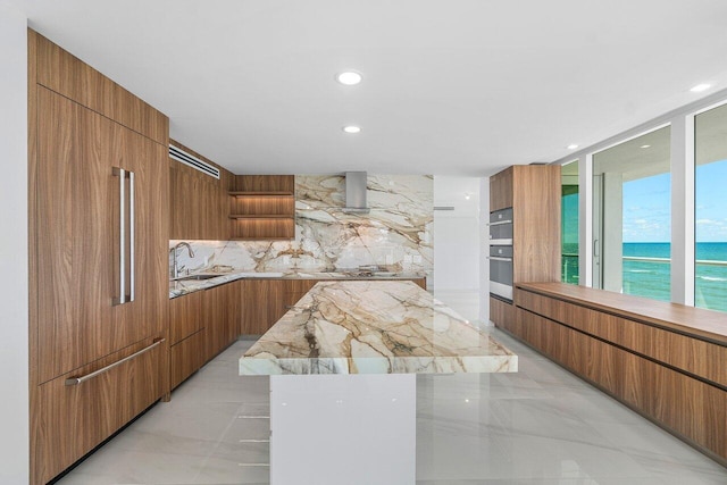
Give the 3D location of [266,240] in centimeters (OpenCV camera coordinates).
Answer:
(-144, -3, 547)

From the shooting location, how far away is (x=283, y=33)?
179 cm

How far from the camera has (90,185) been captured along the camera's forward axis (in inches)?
82.7

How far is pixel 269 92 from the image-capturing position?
251cm

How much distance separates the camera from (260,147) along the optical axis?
396 centimetres

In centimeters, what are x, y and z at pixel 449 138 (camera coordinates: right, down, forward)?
(84, -102, 362)

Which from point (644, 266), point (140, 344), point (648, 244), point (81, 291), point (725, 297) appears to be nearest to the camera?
point (81, 291)

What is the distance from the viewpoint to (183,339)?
324 centimetres

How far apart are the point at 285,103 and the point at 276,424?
219cm

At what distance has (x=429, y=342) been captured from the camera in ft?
4.48

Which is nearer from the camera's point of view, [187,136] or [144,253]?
[144,253]

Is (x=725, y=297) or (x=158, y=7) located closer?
(x=158, y=7)

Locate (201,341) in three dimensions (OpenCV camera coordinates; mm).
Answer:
(-1594, 973, 3643)

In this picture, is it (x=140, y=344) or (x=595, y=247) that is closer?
(x=140, y=344)

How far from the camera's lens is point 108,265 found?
2.25m

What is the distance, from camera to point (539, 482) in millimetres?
1948

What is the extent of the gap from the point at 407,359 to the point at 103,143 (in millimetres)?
2209

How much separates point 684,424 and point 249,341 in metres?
4.36

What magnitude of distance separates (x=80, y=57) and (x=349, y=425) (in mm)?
2339

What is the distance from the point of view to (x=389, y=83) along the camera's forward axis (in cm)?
238

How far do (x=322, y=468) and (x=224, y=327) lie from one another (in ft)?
10.9

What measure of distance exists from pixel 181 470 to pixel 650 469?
2.61 m

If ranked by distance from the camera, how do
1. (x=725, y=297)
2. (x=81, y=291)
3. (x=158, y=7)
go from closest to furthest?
(x=158, y=7) < (x=81, y=291) < (x=725, y=297)
